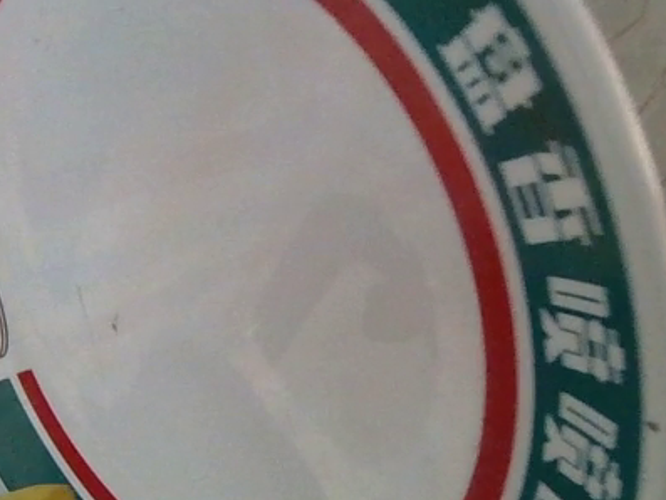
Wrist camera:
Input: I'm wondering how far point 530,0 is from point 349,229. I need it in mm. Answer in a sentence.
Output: The distance from point 349,229 to point 530,0 is 48mm.
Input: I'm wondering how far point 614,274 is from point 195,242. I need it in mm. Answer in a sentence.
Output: The distance from point 195,242 to point 614,274 is 81mm.
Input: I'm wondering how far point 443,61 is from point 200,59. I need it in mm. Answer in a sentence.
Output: The distance from point 200,59 to point 443,61 is 48mm.
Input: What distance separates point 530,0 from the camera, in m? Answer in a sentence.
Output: Measured from the camera, point 530,0 is 0.07m away.
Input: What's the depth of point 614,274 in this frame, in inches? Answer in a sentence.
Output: The camera sees point 614,274 at a depth of 3in.
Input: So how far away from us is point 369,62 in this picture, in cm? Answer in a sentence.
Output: The depth of point 369,62 is 9cm.
